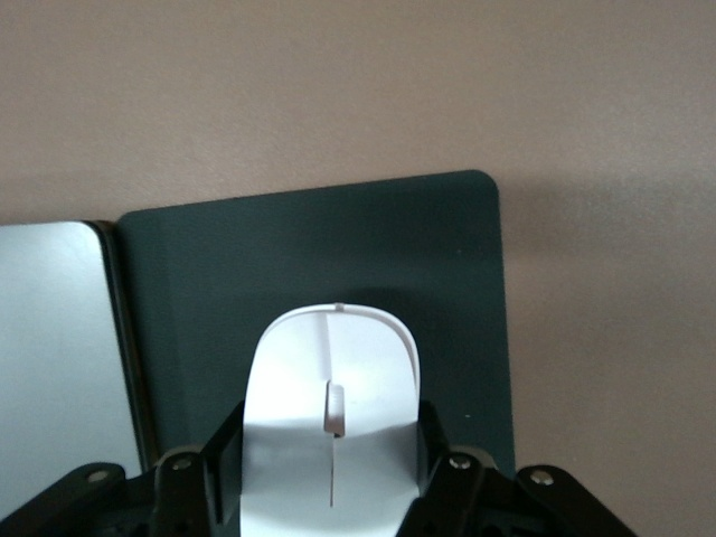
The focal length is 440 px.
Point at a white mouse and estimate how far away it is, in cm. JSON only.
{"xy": [329, 464], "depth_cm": 13.1}
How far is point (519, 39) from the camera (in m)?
0.170
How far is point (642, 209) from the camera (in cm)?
17.9
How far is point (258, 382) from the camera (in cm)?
13.3
